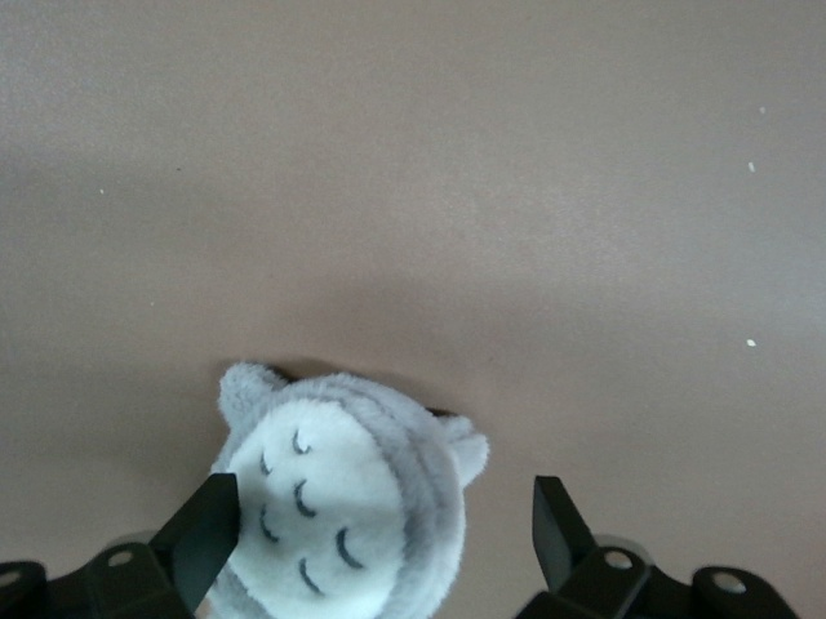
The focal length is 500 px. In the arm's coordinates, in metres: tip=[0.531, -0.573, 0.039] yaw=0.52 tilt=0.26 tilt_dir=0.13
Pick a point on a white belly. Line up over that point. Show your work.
White belly: pixel (338, 516)
Going straight down, the gripper lands at: (385, 504)
Gap right in the image ≈ -0.017 m
Gap up in the image ≈ 0.011 m (measured in the arm's xy plane; from this camera angle, the point appears below the landing spot)
Image right, in the arm's axes = (cos(yaw), sin(yaw)) = (cos(0.52), sin(0.52)) = (0.868, 0.497)
Image up, in the arm's axes = (-sin(yaw), cos(yaw)) = (-0.497, 0.868)
Move = gap right × image right + gap up × image up = -0.017 × (0.868, 0.497) + 0.011 × (-0.497, 0.868) = (-0.020, 0.001) m
New position = tip + move = (0.531, -0.573) + (-0.020, 0.001) = (0.511, -0.572) m
Distance to move = √((-0.020)² + 0.001²) = 0.02002 m
Lined up before the move (within 0.02 m)? 0.02002 ≥ 0.02, so no
